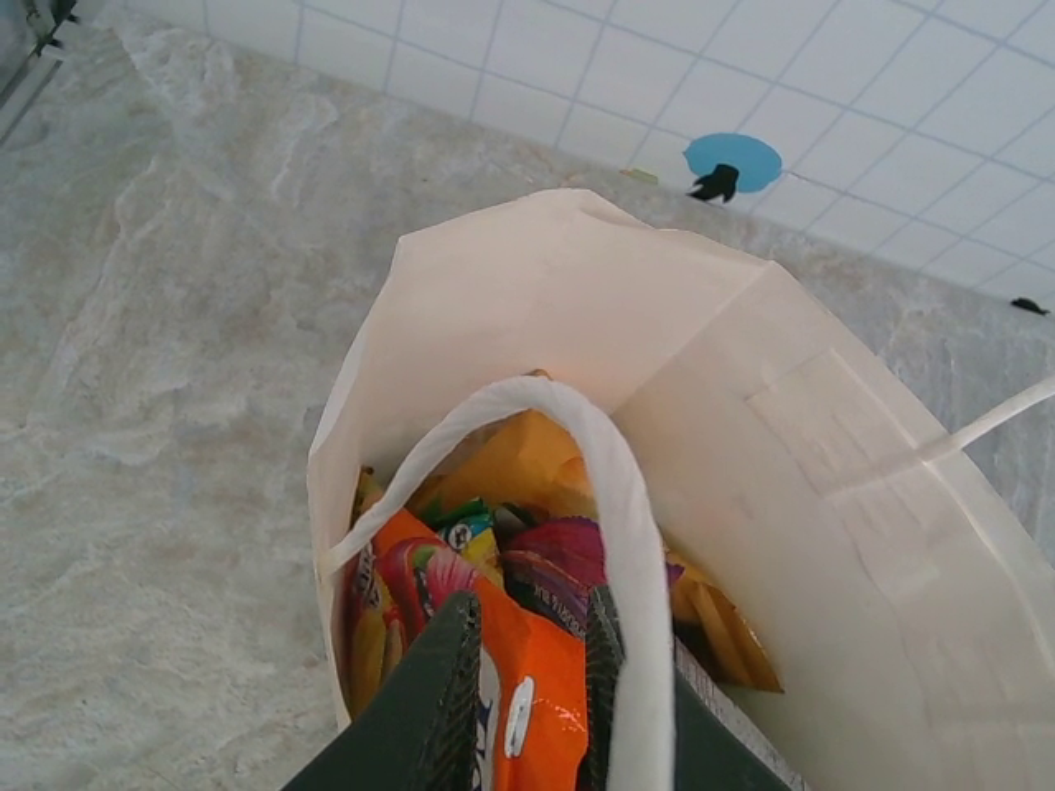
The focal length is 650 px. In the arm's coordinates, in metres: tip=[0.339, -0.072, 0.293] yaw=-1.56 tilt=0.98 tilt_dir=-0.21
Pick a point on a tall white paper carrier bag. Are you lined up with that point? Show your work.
Tall white paper carrier bag: at (887, 580)
Going straight down, the gripper lands at: (364, 692)
Offset right in the picture ≈ 0.135 m
Offset up in the picture ≈ 0.024 m
Picture right, in the arm's axes = (cos(yaw), sin(yaw)) = (cos(-1.56), sin(-1.56)) = (0.011, -1.000)
Picture up, in the arm's axes = (-sin(yaw), cos(yaw)) = (1.000, 0.011)
Move = offset right * picture right + offset up * picture up = 0.135 * (0.011, -1.000) + 0.024 * (1.000, 0.011) = (0.025, -0.135) m
New position = tip + move = (0.339, -0.072) + (0.025, -0.135) = (0.364, -0.207) m
Distance to move = sqrt(0.025^2 + (-0.135)^2) = 0.137 m
Lined up (within 0.02 m)? 0.137 >= 0.02, so no
